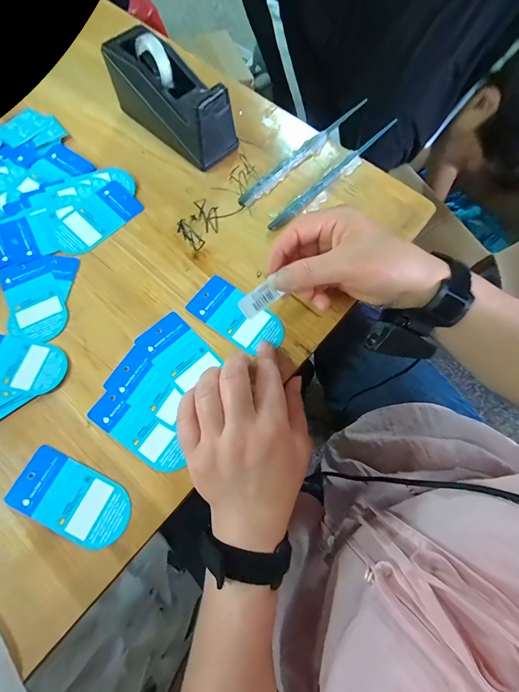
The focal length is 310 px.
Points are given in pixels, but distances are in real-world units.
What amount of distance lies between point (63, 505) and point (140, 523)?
61mm

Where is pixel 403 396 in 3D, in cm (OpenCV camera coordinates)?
(22.9, 8.0, 49.6)

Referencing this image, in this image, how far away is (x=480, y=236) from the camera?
1080mm

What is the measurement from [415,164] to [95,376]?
1.410 metres

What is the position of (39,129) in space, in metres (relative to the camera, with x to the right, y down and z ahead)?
(-0.261, -0.256, 0.369)

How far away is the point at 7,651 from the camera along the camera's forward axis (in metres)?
0.210

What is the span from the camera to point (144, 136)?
0.374 meters

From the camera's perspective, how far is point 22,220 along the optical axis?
31.9 cm

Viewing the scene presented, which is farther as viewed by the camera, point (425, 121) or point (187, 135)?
point (425, 121)

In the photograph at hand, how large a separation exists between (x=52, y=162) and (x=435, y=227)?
90.2 cm

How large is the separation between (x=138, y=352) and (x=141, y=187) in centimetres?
19.5

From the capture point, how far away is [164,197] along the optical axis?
344mm

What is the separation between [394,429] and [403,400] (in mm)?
57

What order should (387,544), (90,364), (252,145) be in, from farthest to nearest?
(252,145) > (90,364) > (387,544)

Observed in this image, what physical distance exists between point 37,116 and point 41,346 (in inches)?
12.02

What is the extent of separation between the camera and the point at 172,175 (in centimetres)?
35.5

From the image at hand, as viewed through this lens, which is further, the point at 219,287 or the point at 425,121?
the point at 425,121

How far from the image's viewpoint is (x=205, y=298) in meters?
0.302

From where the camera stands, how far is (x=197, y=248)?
0.323m

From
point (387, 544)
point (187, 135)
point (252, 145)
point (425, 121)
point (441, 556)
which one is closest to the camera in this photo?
point (441, 556)

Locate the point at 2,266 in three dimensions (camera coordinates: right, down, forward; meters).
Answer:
(-0.254, -0.079, 0.307)

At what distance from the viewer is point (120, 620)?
0.767 metres

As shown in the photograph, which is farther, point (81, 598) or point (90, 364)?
point (90, 364)
